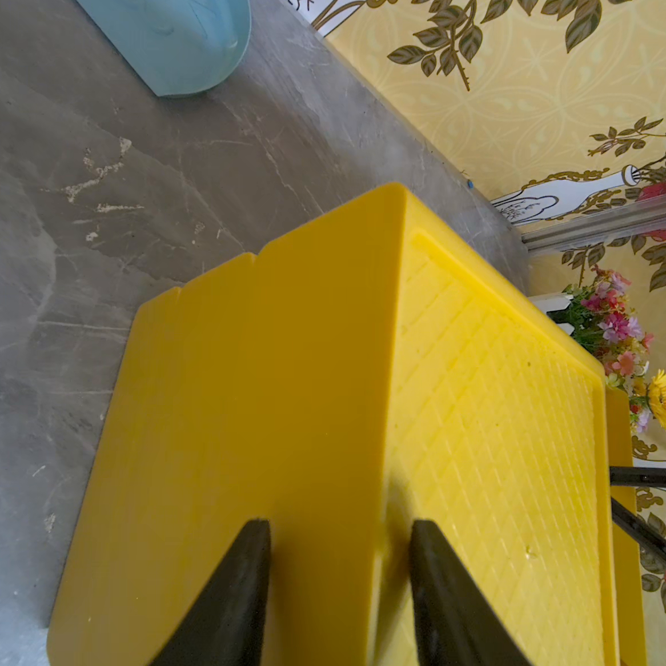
**For the gripper to line up with the blue dustpan, what vertical move in the end effector's frame is needed?
A. up: 0.141 m B. down: 0.141 m**
A. up: 0.141 m

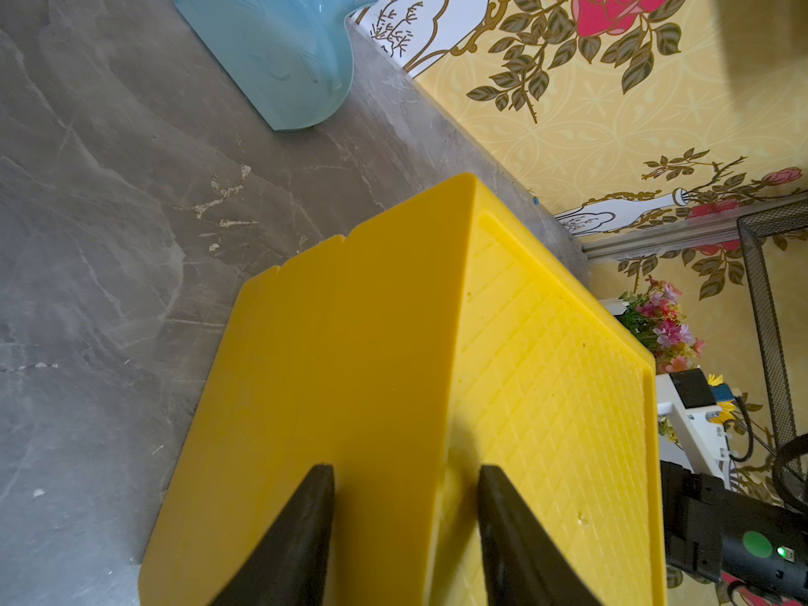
**For the gripper to line up with the blue dustpan, what vertical move in the end effector's frame is needed?
A. down: 0.138 m B. up: 0.138 m**
B. up: 0.138 m

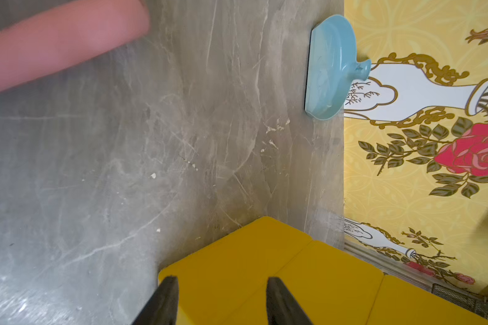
**For the gripper to line up with the pink tube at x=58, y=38, what vertical move in the end effector's frame is needed?
A. up: 0.096 m B. down: 0.096 m**
A. up: 0.096 m

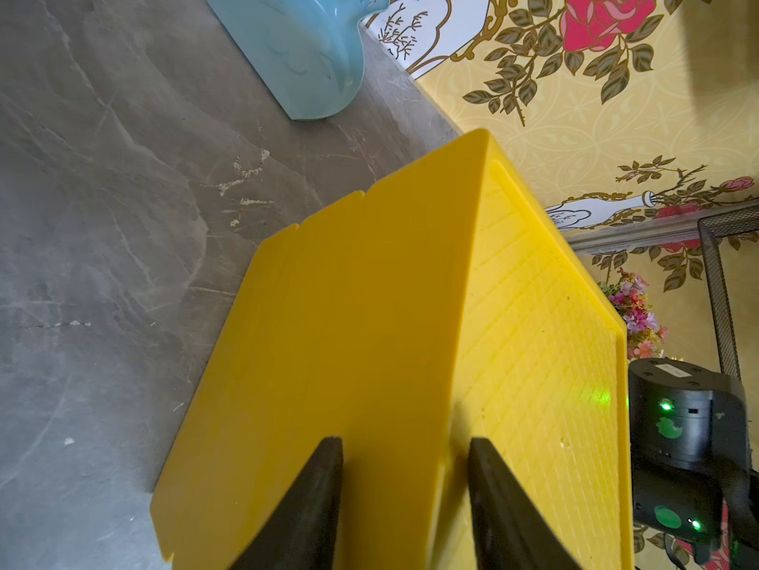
**For the gripper to line up with the blue dustpan, what vertical move in the end effector's frame is needed?
A. up: 0.143 m B. down: 0.143 m**
A. up: 0.143 m

